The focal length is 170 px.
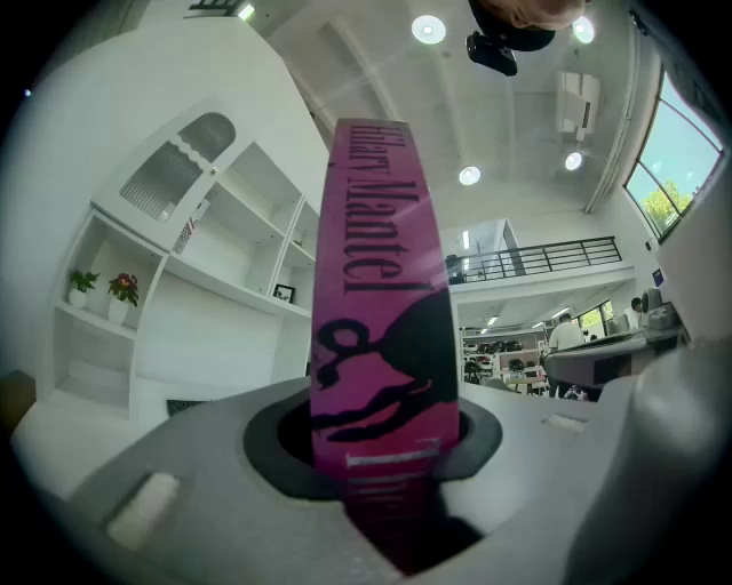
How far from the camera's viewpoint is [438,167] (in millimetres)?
3606

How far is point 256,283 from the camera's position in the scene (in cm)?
72.1

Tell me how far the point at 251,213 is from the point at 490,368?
4222mm

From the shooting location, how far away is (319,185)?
1.382 m

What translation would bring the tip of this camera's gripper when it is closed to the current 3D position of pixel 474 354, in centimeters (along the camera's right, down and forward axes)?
(215.9, 128.7, 298.7)

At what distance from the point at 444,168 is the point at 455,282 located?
2935 millimetres

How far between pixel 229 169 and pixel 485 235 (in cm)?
570.9

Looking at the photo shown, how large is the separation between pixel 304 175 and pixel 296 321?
3.741 feet

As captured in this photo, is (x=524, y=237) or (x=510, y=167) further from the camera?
(x=524, y=237)

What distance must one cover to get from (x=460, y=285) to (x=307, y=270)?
12.282 ft

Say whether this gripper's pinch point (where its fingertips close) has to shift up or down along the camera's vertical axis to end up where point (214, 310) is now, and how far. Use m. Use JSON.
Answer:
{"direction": "down", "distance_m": 0.041}

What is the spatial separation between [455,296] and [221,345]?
413.4 centimetres

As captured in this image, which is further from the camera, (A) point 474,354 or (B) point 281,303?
(A) point 474,354

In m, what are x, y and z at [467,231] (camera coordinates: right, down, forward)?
(3.011, -1.780, 4.698)

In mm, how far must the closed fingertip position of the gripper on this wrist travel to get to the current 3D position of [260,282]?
788

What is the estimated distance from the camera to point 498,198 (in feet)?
12.506

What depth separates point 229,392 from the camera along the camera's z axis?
2.058ft

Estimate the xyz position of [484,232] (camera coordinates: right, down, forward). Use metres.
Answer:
(3.459, -1.708, 4.450)

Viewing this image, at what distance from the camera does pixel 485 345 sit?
315.2 centimetres

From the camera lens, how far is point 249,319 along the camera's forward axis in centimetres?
80.4

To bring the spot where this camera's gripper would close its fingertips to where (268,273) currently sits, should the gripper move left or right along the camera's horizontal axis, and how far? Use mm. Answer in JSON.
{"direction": "left", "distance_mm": 456}

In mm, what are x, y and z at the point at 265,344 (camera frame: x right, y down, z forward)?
(-579, 312, 870)

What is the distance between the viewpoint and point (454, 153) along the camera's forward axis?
3196mm

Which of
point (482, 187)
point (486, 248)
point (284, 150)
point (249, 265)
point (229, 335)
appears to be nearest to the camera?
point (229, 335)

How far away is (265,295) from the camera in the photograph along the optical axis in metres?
0.661

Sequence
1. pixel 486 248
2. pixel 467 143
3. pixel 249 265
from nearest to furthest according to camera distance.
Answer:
pixel 249 265, pixel 467 143, pixel 486 248

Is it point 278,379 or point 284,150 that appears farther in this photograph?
point 284,150
